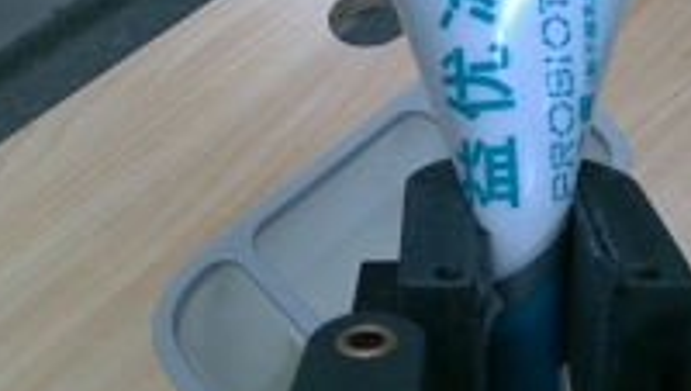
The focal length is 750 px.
Q: How far is point x=668, y=91 from me, looking through this camera? I need it in millimetres. Return JSON.
A: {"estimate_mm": 373}
Q: How far off is point x=29, y=50 from whoever took this picture? I need it in millimetres. Return JSON.
A: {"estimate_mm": 1394}
Q: what is distance of point x=91, y=36 to the camera
I need it in millimetres. Return JSON.
A: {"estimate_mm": 1396}
Q: Camera distance of point x=350, y=8? I need it in millimetres. Return JSON.
A: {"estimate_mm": 447}
Q: Find the depth of point x=12, y=25. I need it in millimetres. Return JSON.
A: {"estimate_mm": 1429}
Q: How far does the camera sit from point x=250, y=91? I need it in millimetres. Return JSON.
A: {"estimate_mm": 419}
Q: How far away does point x=63, y=250 sit from the point where this was shot? I need it in millimetres. Return JSON.
A: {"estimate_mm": 382}
Q: Between point x=250, y=91 and point x=63, y=250, what's the distance? I need it in millimetres. Return JSON.
A: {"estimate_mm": 124}
